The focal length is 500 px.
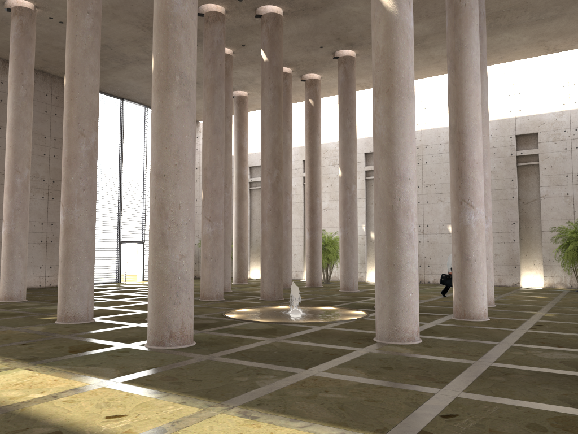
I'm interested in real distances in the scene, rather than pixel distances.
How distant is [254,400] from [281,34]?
15437mm

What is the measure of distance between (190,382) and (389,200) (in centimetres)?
484

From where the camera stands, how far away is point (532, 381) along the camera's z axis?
6.32 metres

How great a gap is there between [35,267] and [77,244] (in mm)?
14098

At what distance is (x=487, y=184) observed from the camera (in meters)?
15.5

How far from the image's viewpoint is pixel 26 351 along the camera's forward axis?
27.3 feet

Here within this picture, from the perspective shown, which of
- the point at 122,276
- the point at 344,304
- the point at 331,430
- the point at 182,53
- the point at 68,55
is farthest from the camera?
the point at 122,276

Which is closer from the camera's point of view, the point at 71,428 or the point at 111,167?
the point at 71,428

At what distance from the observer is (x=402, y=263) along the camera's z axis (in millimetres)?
9039

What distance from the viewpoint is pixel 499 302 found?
16430mm

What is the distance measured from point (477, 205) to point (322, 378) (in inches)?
294

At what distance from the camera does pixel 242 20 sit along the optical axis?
1916cm

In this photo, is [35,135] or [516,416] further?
[35,135]

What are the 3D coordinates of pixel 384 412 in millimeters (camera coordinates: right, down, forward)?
(973, 1984, 5092)

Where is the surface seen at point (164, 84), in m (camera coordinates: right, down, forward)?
(-2.21, -2.35, 8.88)

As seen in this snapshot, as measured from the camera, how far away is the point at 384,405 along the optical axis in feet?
17.5

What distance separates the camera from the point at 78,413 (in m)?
5.07

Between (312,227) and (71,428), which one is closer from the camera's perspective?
(71,428)

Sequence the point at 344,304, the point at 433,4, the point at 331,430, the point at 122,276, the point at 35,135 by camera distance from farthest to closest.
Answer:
1. the point at 122,276
2. the point at 35,135
3. the point at 433,4
4. the point at 344,304
5. the point at 331,430

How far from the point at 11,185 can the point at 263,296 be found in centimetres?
944

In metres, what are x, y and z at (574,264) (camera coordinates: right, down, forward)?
(12.18, 2.04, 21.36)

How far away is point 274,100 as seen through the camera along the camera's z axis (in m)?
17.9

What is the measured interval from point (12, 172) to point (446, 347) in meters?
15.4
